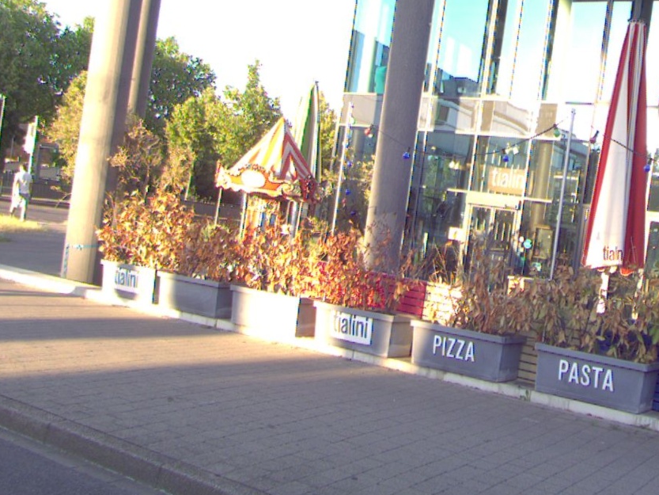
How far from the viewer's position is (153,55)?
47.5ft

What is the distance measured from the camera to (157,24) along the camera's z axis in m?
14.5

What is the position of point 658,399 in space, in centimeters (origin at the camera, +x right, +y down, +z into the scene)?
(287, 129, 648)

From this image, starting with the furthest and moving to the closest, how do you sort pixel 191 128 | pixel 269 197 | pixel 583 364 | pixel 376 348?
pixel 191 128, pixel 269 197, pixel 376 348, pixel 583 364

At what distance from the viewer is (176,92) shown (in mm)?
75171

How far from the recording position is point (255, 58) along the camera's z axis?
3224 cm

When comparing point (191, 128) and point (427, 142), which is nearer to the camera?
point (427, 142)

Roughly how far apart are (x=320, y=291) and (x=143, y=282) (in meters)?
2.39

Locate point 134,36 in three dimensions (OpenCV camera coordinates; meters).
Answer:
(-2.85, -3.04, 12.30)

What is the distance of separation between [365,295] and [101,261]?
5.48m

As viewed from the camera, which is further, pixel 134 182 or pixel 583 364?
pixel 134 182

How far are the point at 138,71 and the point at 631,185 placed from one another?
8726 mm

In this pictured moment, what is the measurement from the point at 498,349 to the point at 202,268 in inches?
158

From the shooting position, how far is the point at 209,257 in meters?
9.44

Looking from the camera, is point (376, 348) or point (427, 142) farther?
point (427, 142)

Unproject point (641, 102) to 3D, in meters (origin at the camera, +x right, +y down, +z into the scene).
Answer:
(4.24, -1.90, 10.08)

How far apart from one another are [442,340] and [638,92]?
5.04m

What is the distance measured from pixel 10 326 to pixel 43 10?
239 feet

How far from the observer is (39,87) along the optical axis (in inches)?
2697

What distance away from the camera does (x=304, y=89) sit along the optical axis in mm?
15673

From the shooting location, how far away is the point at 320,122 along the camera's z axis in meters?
15.8

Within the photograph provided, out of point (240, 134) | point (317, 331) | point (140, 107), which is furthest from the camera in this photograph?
point (240, 134)

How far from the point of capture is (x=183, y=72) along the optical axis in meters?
77.1
